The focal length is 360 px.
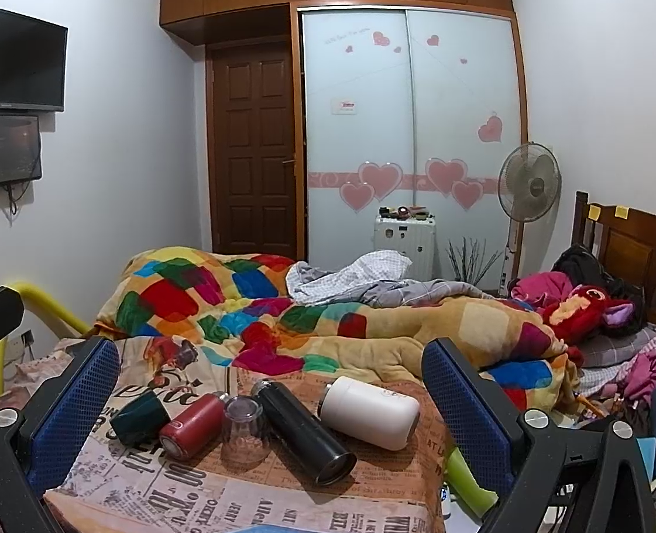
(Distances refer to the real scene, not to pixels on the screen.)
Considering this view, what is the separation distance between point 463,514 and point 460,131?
7.088 ft

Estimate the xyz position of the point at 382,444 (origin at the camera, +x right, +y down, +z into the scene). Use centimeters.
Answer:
(8.5, 25.1, 46.4)

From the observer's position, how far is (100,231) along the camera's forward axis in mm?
1724

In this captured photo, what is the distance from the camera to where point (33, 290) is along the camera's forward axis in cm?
116.9

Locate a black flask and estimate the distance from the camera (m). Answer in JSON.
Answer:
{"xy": [301, 432], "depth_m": 0.451}

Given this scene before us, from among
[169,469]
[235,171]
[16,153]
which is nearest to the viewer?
[169,469]

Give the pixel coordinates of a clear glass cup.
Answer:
[244,429]

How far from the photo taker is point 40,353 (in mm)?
1265

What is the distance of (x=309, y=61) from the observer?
2104 millimetres

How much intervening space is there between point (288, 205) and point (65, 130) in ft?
6.210

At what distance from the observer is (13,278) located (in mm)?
1104

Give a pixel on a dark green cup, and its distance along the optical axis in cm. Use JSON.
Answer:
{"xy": [140, 416], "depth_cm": 45.2}

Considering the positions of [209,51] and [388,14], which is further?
[209,51]

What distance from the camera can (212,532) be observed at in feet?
1.105

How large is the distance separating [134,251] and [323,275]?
143.3 cm

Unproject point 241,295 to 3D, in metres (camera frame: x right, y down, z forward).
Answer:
(-0.293, 0.100, 1.208)

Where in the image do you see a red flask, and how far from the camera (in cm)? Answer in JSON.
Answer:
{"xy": [193, 423], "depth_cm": 45.4}

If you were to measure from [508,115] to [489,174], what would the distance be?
1.399 ft

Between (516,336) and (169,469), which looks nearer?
(169,469)

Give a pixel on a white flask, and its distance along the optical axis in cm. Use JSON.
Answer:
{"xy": [368, 412], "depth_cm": 47.4}

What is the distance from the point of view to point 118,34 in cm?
159.5

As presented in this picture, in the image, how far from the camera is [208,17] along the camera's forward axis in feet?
6.646
